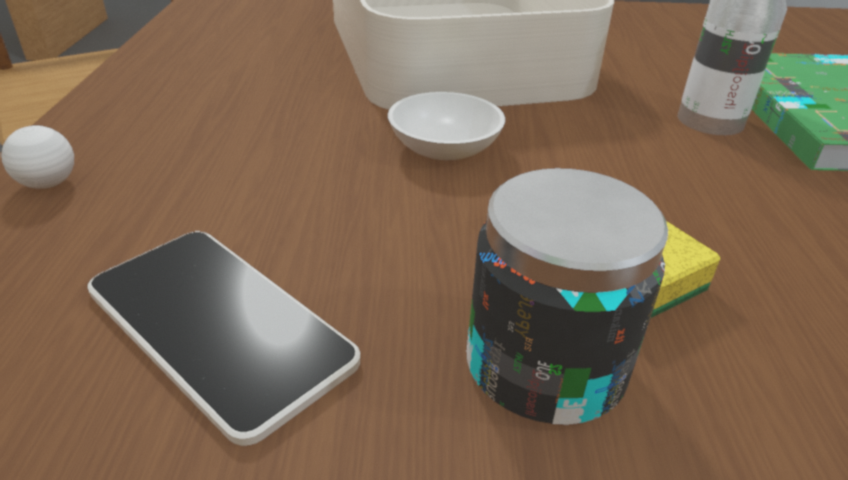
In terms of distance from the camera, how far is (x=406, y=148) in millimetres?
508

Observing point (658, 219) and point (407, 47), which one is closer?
point (658, 219)

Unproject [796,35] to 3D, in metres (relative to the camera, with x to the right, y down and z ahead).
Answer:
(0.451, -0.247, 0.767)

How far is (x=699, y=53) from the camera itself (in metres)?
0.53

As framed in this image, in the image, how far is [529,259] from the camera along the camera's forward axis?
0.25 metres

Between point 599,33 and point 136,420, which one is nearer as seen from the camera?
point 136,420

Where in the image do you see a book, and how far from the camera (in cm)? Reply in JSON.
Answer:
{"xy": [807, 107], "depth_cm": 53.8}

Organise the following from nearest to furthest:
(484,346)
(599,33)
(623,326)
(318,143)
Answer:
1. (623,326)
2. (484,346)
3. (318,143)
4. (599,33)

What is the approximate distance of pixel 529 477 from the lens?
0.896 feet

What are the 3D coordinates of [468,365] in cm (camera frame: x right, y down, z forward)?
(2.3, 6.4, 32.4)

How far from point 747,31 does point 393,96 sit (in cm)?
28.8

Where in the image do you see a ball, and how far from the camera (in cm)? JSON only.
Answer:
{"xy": [37, 157], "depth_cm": 41.9}

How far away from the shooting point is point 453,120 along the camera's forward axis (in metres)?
0.53

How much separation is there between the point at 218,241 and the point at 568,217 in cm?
23.6

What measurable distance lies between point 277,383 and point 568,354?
0.14 metres

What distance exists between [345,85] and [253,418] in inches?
15.56

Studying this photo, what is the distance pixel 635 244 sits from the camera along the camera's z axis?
0.25 metres

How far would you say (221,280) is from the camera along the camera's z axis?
14.14 inches

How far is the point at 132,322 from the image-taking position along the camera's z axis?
33.0 cm
